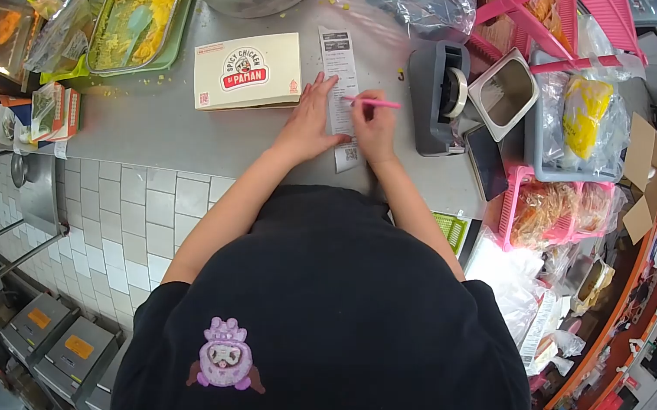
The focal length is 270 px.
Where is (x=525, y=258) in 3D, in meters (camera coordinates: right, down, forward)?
(0.515, 0.140, 0.548)

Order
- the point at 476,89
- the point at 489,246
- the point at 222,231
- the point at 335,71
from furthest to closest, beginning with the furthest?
the point at 489,246
the point at 335,71
the point at 476,89
the point at 222,231

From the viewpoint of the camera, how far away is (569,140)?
399 mm

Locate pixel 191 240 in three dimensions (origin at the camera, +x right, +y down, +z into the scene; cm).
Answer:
(-18.0, 4.6, 31.5)

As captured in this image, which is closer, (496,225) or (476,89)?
(476,89)

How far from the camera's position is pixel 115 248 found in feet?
3.95

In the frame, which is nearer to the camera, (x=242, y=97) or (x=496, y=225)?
(x=242, y=97)

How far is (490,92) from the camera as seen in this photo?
442mm

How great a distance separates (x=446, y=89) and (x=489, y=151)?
210mm

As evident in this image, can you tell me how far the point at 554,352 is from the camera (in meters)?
0.49

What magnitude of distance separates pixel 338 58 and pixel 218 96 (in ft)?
0.71

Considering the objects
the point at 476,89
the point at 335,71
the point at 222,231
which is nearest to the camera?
the point at 222,231

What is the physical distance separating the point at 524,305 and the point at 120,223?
1.81 m

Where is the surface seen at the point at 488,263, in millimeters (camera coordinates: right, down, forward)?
(365, 134, 521)

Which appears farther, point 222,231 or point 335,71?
point 335,71

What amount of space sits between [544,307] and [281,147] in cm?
73.7

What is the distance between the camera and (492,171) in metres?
0.51

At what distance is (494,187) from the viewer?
516 millimetres

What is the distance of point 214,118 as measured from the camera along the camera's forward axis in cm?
43.4

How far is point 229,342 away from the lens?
151 millimetres

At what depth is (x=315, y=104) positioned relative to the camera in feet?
1.31

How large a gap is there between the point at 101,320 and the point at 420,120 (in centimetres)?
223.4

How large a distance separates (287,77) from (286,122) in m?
0.09
